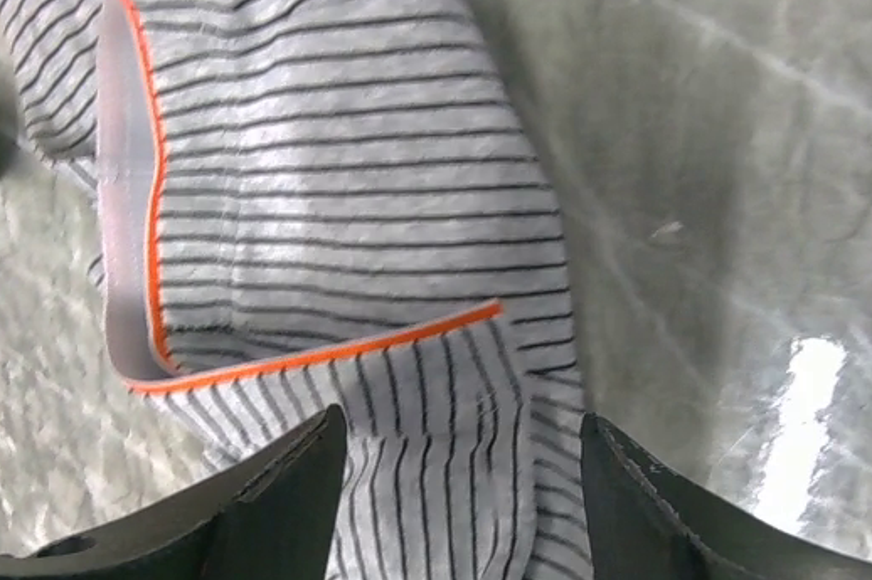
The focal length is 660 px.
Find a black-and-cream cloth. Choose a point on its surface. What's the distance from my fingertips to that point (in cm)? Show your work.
Where the fingertips would meet: at (461, 427), depth ≈ 14.9 cm
Black-and-cream cloth: at (330, 217), depth ≈ 17.3 cm
Forward = object depth - fingertip depth = 17.3 - 14.9 = 2.4 cm
Right of the fingertips ≈ -3.5 cm
Down from the fingertips ≈ -5.2 cm
Total distance = √(forward² + right² + down²) = √(2.4² + (-3.5)² + (-5.2)²) = 6.7 cm
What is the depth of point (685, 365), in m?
0.17
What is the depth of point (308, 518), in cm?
12.1
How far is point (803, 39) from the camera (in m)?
0.15
